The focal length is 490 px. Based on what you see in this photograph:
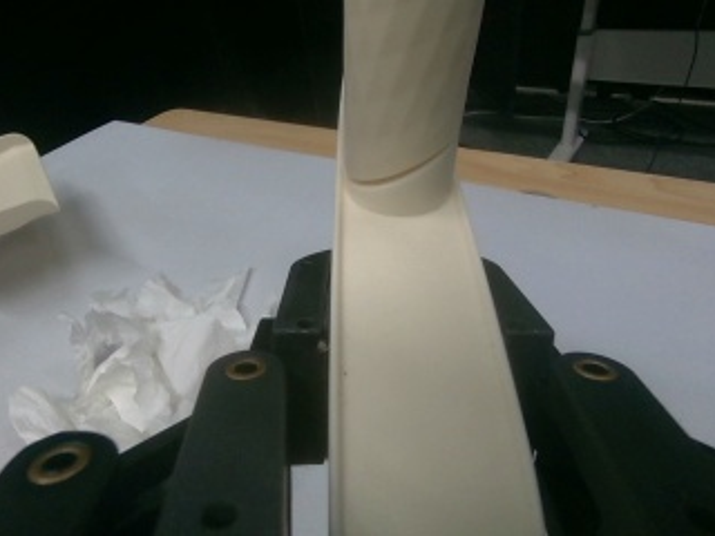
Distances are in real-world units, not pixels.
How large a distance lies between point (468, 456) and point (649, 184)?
43.6cm

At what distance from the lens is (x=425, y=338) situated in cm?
7.9

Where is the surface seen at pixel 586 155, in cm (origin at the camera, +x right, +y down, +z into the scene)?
(77.0, -38.0, 165.2)

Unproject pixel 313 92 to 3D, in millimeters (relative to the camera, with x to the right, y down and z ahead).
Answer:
(-145, -581, 1601)

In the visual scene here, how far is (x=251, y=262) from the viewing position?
1.196 ft

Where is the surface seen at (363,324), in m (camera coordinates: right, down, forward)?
(0.001, 0.010, 0.081)

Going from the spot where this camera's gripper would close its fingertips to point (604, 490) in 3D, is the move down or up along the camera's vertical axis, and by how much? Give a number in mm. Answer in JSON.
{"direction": "down", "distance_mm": 18}

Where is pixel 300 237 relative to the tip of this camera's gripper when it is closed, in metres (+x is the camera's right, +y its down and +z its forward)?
(-0.051, -0.030, 0.271)

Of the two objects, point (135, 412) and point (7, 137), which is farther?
point (7, 137)

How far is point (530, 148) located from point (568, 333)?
5.313 feet

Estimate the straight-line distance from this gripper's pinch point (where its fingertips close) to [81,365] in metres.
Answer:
0.21

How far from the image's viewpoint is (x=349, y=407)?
0.07 m

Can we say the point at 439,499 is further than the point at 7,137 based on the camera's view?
No

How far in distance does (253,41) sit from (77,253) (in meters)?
1.36

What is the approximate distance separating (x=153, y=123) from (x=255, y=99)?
3.521 ft

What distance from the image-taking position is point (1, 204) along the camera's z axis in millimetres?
374

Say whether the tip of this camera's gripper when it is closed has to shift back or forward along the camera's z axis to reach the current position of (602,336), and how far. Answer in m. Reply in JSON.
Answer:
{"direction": "forward", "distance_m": 0.163}

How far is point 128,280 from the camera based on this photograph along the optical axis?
0.36 m

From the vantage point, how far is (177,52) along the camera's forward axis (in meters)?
1.41

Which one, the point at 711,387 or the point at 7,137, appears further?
the point at 7,137

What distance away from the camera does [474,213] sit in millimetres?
382

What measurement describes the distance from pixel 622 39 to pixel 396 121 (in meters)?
1.66

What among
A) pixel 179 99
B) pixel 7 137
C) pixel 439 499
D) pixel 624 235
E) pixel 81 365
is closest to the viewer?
pixel 439 499

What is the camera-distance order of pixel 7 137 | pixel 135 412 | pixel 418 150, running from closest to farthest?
pixel 418 150
pixel 135 412
pixel 7 137

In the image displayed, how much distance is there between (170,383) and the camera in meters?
0.23

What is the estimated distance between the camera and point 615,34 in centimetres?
141.5

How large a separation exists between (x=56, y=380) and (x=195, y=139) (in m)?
0.35
